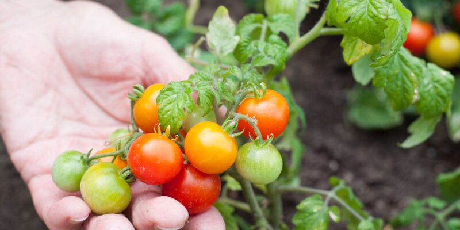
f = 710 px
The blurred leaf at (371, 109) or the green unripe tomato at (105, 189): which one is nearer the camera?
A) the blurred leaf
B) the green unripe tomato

B)

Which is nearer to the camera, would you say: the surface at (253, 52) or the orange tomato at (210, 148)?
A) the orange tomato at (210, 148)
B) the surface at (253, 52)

A)

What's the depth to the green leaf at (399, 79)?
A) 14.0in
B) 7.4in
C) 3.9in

A)

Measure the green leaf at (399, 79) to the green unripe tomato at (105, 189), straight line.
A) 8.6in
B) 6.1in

B)

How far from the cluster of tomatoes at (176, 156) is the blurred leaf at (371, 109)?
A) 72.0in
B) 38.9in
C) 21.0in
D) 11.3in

D)

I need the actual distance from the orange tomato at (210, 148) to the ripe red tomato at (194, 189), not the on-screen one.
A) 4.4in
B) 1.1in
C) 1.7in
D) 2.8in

B)

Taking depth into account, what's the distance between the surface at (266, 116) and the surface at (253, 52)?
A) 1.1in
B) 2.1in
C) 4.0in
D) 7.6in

B)

